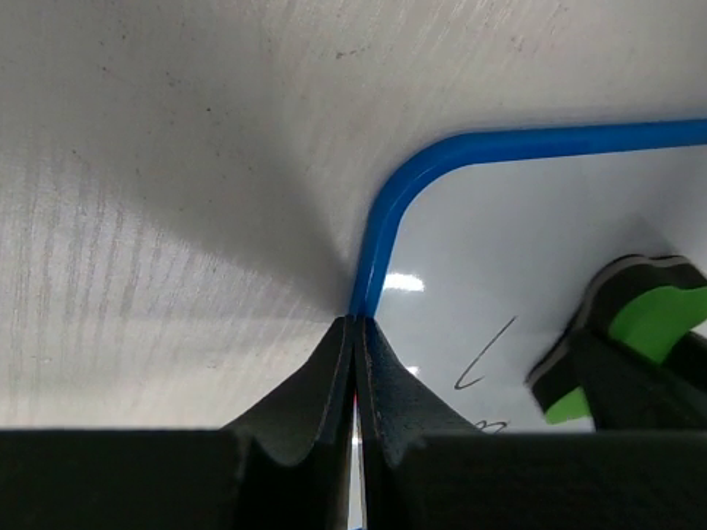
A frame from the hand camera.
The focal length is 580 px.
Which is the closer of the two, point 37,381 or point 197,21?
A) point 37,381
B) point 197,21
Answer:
B
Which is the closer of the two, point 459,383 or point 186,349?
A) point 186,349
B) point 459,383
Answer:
A
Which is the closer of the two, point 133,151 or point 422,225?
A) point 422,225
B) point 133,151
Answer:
B
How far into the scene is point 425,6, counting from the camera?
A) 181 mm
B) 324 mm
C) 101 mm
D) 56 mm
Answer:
C
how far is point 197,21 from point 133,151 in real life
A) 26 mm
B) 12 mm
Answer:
A
